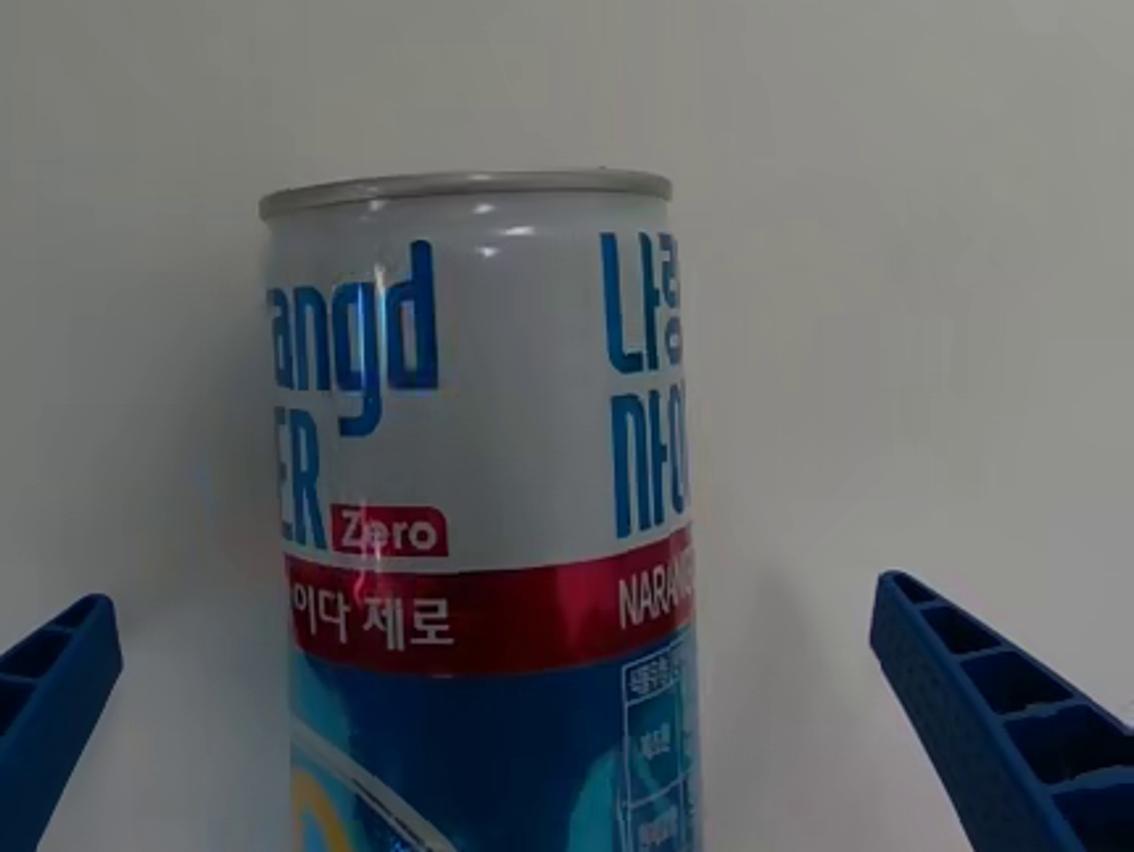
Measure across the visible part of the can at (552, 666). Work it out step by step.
Physical span: about 4.8 cm
Opposite edges: (291, 680), (694, 659)
Apparent span = sqrt((694 - 291)^2 + (680 - 659)^2) = 404 px
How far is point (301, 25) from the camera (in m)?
0.15
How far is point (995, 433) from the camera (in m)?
0.20
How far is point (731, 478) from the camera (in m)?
0.18
